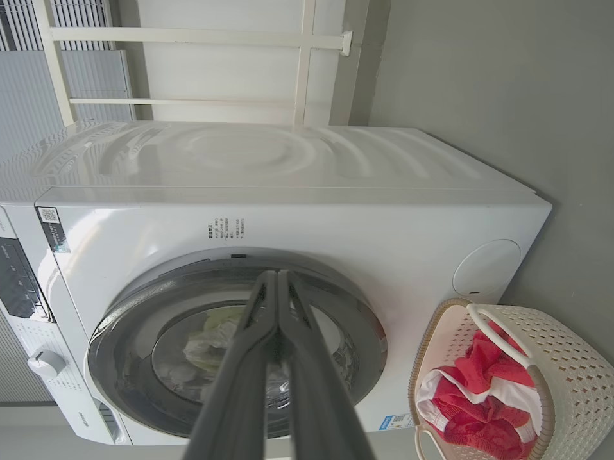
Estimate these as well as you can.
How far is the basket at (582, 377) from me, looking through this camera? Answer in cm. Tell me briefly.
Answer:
The basket at (582, 377) is at a depth of 35.9cm.
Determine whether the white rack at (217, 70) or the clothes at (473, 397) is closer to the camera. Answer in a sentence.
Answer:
Checking the white rack at (217, 70) against the clothes at (473, 397), the one with less depth is the clothes.
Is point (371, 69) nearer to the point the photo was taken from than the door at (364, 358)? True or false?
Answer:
False.
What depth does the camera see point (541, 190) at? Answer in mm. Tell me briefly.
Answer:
Point (541, 190) appears at a camera distance of 469mm.
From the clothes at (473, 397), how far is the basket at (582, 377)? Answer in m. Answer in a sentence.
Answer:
distance from the clothes at (473, 397) to the basket at (582, 377) is roughly 0.141m
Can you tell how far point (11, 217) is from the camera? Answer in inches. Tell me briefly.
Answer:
Point (11, 217) is at a depth of 12.8in.
